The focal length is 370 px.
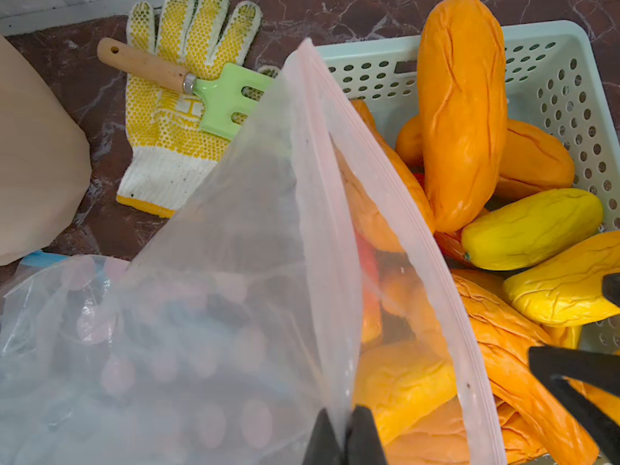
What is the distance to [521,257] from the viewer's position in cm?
26.1

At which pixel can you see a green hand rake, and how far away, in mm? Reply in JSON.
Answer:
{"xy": [185, 77], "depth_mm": 351}

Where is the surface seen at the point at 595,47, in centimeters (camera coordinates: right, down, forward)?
(31.4, -19.1, 36.9)

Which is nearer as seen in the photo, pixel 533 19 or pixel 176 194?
pixel 176 194

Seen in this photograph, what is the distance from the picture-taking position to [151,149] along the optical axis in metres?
0.353

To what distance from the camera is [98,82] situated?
379 mm

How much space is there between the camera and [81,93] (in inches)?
14.87

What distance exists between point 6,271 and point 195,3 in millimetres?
293

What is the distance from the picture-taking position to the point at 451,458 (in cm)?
26.8

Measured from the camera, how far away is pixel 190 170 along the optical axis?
0.351 m

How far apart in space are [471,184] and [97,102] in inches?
13.84

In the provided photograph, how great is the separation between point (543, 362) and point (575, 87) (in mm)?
247

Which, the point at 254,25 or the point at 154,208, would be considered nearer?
the point at 154,208

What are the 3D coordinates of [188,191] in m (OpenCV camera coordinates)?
(-0.107, -0.035, 0.343)

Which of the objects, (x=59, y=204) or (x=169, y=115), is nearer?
(x=59, y=204)

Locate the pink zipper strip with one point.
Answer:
[391, 209]

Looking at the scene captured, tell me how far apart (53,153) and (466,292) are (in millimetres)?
320

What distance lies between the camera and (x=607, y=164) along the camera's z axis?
0.276m

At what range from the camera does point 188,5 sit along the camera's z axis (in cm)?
38.3

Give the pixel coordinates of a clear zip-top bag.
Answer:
(220,317)
